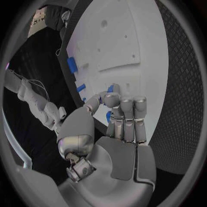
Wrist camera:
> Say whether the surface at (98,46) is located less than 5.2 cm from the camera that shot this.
nope
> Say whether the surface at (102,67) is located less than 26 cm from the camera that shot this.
yep
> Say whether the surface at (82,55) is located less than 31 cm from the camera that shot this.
yep
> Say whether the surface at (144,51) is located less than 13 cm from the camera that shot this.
yep
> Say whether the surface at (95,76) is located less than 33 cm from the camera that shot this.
yep
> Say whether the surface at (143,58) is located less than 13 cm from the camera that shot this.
yep
